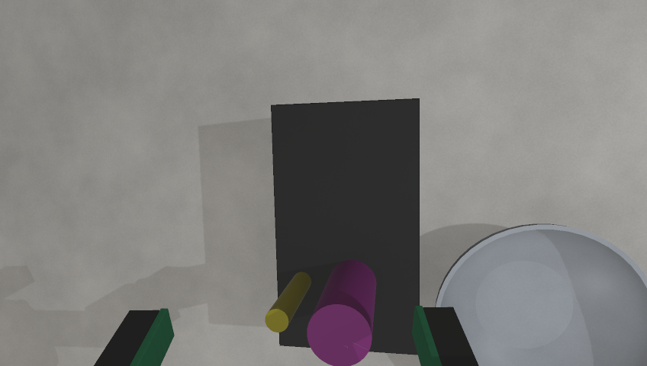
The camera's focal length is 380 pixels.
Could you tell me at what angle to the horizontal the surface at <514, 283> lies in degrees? 0
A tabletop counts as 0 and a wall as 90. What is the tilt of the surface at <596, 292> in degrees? 35
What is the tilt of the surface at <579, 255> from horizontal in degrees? 41
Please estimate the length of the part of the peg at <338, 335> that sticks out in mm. 50
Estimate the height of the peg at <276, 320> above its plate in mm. 41
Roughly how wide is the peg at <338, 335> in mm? 22
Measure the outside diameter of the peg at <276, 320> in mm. 9
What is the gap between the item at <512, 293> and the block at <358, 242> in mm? 9
